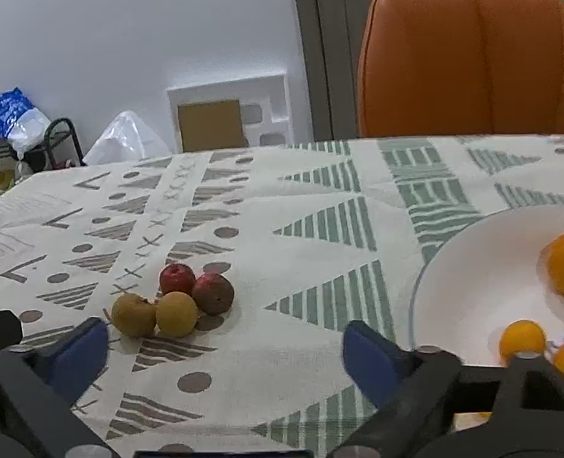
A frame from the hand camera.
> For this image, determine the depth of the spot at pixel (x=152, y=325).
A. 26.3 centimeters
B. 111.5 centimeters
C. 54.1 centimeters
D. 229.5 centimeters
A
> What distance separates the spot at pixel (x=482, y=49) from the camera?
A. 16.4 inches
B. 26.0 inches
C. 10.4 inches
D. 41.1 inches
B
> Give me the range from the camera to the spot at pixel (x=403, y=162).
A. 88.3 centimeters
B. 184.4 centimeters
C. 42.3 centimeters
C
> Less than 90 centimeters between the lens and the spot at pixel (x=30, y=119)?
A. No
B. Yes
A
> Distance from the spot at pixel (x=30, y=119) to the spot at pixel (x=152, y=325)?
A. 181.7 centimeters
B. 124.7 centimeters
A
